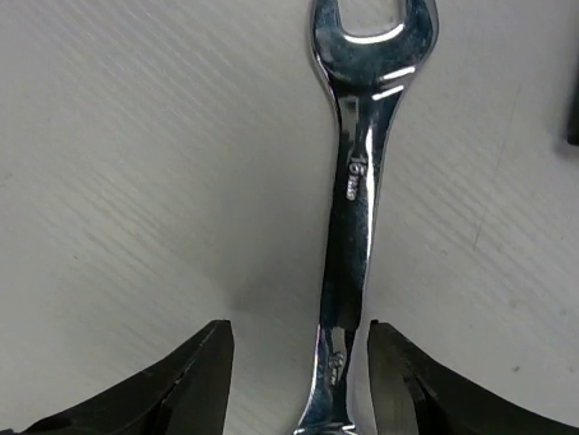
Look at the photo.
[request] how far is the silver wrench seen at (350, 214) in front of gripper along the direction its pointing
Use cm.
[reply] About 2.3 cm
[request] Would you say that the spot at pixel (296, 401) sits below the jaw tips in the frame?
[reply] Yes
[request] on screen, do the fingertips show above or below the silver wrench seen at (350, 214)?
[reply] Below
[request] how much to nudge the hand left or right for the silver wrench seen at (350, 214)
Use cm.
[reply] Right by 1.5 cm
